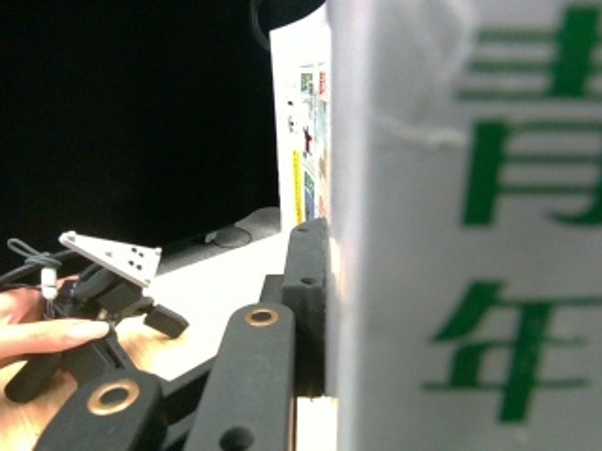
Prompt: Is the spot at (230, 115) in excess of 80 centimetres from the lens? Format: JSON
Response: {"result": true}

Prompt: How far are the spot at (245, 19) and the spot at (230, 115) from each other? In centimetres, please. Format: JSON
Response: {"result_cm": 32.7}

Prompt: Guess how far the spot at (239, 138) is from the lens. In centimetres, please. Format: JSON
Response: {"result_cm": 158.1}

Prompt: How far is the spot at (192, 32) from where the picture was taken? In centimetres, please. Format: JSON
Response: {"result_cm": 130.4}

